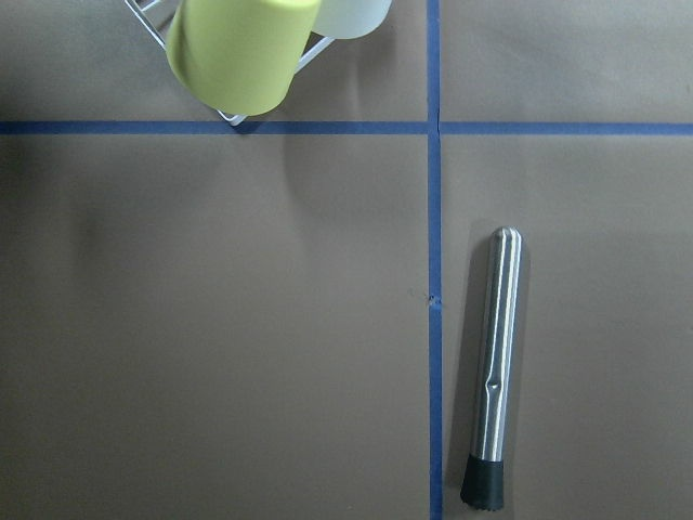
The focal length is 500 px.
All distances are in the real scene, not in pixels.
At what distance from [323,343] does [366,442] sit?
0.083m

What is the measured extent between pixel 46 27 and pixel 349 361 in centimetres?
34.1

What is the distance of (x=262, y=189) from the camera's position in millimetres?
384

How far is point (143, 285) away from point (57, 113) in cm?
14.4

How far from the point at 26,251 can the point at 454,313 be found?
12.88 inches

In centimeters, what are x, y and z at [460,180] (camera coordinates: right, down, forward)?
(8.8, -6.4, 39.1)

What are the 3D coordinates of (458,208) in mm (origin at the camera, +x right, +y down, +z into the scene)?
(87, -42, 391)

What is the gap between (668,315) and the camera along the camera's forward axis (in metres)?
0.398

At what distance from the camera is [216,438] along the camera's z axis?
1.258ft

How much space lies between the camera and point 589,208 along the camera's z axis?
39.5 centimetres

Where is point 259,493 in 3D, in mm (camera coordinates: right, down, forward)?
(-67, 176, 385)

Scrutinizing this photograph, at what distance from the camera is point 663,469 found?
0.398 m

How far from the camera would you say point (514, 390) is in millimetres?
393

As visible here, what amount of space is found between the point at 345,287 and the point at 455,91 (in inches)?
6.86

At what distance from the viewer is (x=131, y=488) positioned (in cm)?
38.1

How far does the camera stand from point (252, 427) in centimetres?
38.5

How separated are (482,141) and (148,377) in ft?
1.027

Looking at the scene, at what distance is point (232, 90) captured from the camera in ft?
0.914
